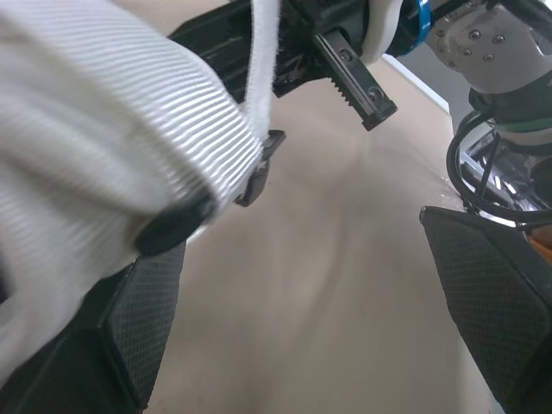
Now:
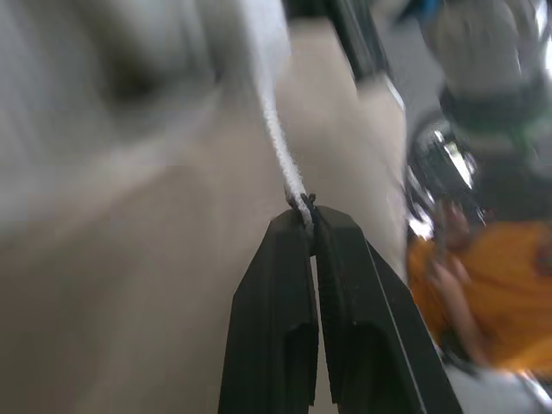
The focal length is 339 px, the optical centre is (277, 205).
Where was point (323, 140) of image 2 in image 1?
[360, 165]
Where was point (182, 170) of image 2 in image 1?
[224, 230]
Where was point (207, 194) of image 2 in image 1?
[250, 247]
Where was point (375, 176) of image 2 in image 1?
[425, 187]
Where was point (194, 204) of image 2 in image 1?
[239, 259]
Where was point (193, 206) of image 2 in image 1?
[238, 261]
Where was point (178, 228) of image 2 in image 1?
[227, 284]
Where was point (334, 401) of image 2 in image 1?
on the gripper
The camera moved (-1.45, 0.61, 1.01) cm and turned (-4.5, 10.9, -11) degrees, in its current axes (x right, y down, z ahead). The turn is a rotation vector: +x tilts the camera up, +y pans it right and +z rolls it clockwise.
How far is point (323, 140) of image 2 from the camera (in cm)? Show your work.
Same point in image 1: (360, 165)
Lens distortion: small
Corrected for the turn = (360, 165) rotated by (4.5, -10.9, 11) degrees = (303, 150)
Parallax in x = 303 - 323 = -20 px
Pixels from centre = 303 - 277 = 26 px
Depth = (focal length * move right - pixels from centre * move ahead) / parallax = (339 * (-1.45) - 26 * 1.01) / (-20) = (-491.55 - 26.26) / (-20) = -517.81 / (-20) = 25.9 cm
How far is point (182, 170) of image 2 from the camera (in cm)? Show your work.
Same point in image 1: (224, 230)
Lens distortion: small
Corrected for the turn = (224, 230) rotated by (4.5, -10.9, 11) degrees = (154, 187)
Parallax in x = 154 - 182 = -28 px
Pixels from centre = 154 - 277 = -123 px
Depth = (focal length * move right - pixels from centre * move ahead) / parallax = (339 * (-1.45) - (-123) * 1.01) / (-28) = (-491.55 - (-124.23)) / (-28) = -367.32 / (-28) = 13.1 cm
